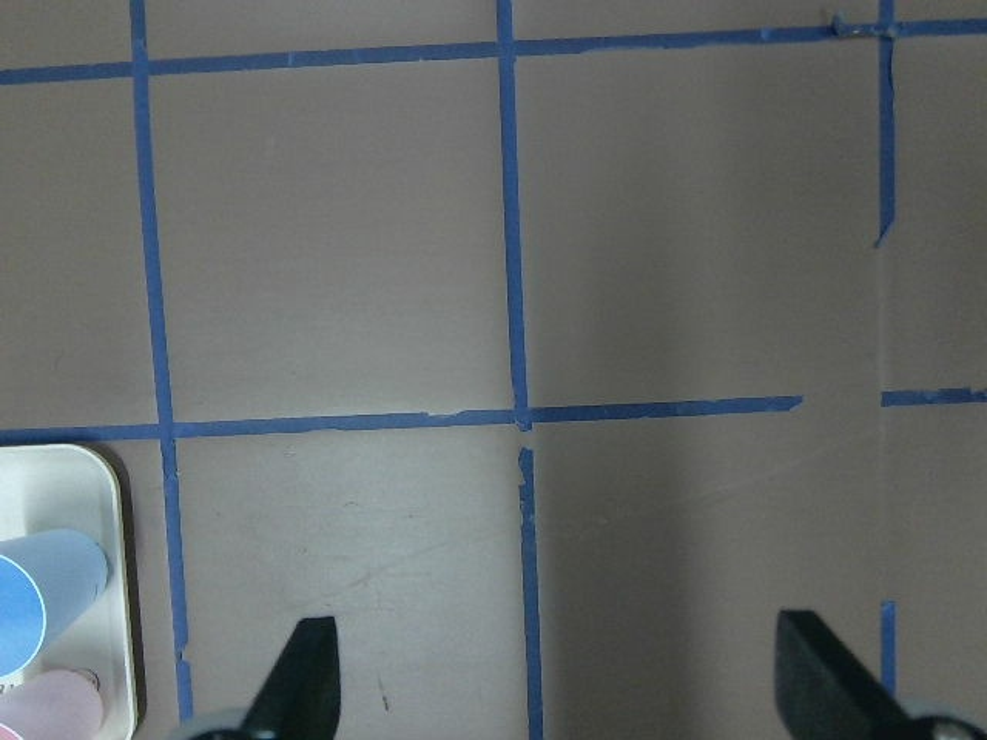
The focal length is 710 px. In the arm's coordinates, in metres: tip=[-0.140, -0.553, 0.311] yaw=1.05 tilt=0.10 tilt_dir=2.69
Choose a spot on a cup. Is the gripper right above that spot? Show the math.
Cup: at (53, 571)
Going straight down, the gripper lands at: (524, 450)
Offset right in the picture ≈ -0.283 m
Offset up in the picture ≈ -0.061 m
Picture right, in the arm's axes = (cos(yaw), sin(yaw)) = (cos(1.05), sin(1.05)) = (0.498, 0.867)
Picture up, in the arm's axes = (-sin(yaw), cos(yaw)) = (-0.867, 0.498)
Move = offset right × picture right + offset up × picture up = -0.283 × (0.498, 0.867) + (-0.061) × (-0.867, 0.498) = (-0.088, -0.276) m
Goal = tip + move = (-0.140, -0.553) + (-0.088, -0.276) = (-0.228, -0.829) m
Distance to move = √((-0.088)² + (-0.276)²) = 0.290 m
Lined up (within 0.02 m)? 0.290 ≥ 0.02, so no
